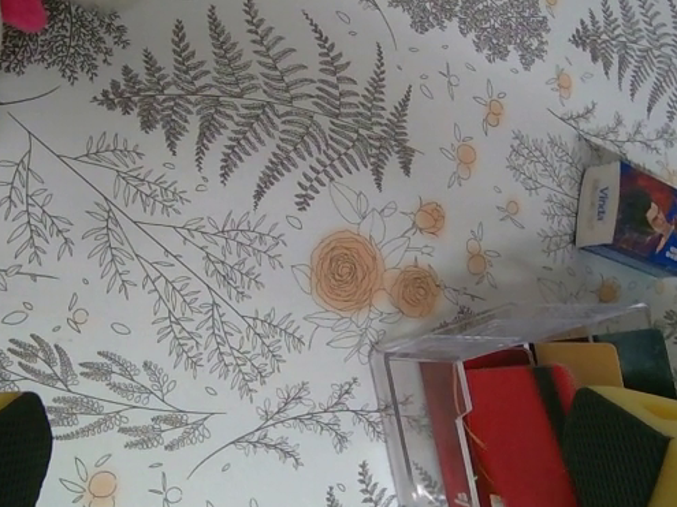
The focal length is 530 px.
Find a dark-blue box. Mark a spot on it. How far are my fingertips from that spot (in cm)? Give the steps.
Where the fingertips would meet: pixel (306, 414), depth: about 9.4 cm
Dark-blue box: pixel (639, 222), depth: about 30.3 cm
Ahead = object depth - fingertip depth = 30.3 - 9.4 = 20.9 cm
Right of the fingertips: about 19.6 cm
Down from the fingertips: about -3.3 cm
Total distance = sqrt(ahead^2 + right^2 + down^2) = sqrt(20.9^2 + 19.6^2 + (-3.3)^2) = 28.8 cm
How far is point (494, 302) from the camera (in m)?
0.294
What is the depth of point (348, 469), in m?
0.252
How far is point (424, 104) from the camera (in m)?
0.288
